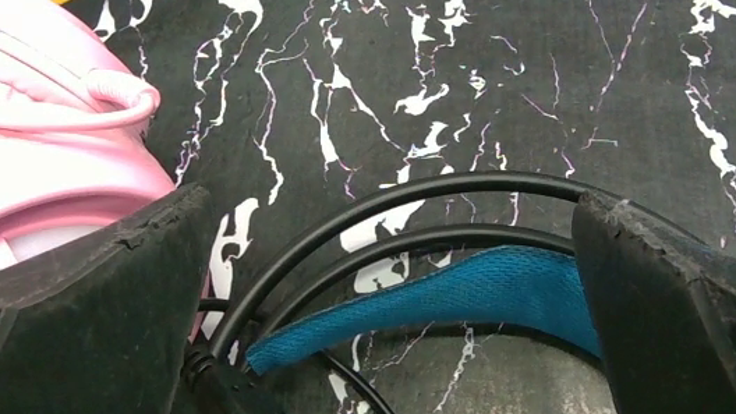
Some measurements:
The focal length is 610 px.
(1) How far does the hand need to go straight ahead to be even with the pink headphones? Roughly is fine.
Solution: 1 cm.
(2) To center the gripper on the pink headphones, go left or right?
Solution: Left.
